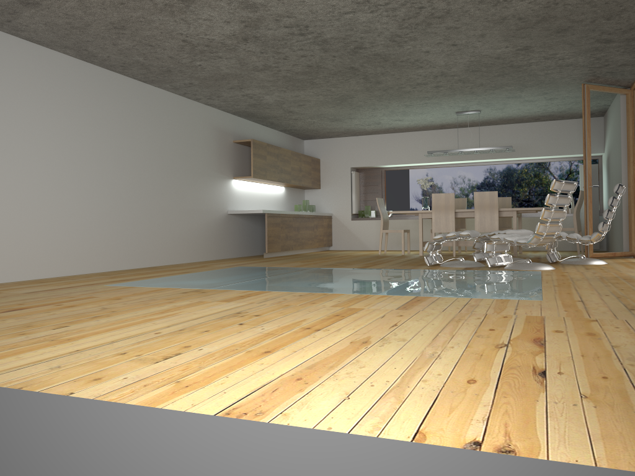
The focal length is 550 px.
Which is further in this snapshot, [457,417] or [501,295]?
[501,295]

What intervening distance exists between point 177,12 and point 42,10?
1.17m

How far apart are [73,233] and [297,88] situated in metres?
3.54

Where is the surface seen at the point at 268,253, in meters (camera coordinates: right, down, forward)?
(-0.83, 0.54, 9.32)

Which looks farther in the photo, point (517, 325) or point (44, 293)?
point (44, 293)

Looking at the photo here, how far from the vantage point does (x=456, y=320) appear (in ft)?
9.45

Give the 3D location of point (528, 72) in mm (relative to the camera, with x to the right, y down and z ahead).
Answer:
(2706, -1913, 7066)

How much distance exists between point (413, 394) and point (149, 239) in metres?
6.25

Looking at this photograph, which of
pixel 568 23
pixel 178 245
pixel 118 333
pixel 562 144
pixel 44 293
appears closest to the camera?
pixel 118 333

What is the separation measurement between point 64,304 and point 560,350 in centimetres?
310

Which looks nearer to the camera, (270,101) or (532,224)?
(270,101)

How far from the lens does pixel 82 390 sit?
1.70m

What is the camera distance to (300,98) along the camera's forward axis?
828 centimetres

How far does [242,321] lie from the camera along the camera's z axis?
291 centimetres

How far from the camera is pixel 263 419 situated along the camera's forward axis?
1422 mm

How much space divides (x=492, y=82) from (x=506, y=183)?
13.1ft

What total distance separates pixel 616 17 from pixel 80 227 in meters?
5.96

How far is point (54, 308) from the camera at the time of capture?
3.50 metres

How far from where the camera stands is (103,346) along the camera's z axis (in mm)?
2349

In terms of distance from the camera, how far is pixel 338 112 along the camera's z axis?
9.34 metres

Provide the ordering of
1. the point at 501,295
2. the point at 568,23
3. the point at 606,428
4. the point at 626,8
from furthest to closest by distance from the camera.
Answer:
the point at 568,23
the point at 626,8
the point at 501,295
the point at 606,428

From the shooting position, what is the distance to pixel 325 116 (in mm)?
9692

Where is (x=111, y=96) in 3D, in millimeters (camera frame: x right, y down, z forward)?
(-2519, -1534, 6735)
